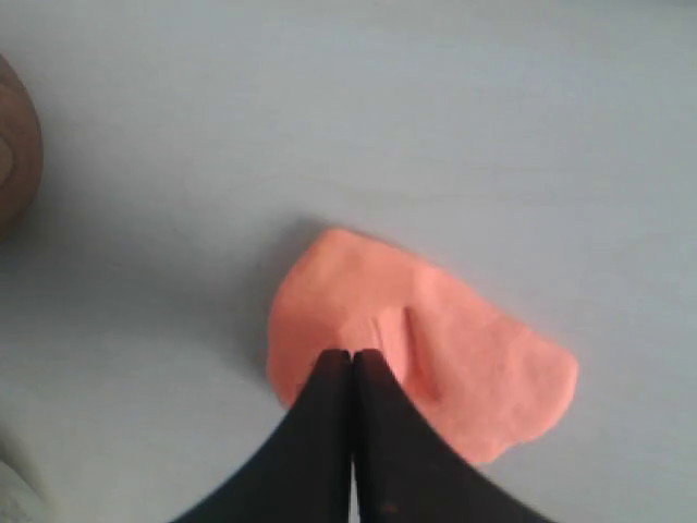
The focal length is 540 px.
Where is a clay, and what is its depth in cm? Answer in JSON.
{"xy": [490, 384], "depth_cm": 12.4}
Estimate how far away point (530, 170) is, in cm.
13.0
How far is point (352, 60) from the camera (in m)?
0.137
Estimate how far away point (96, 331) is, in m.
0.161
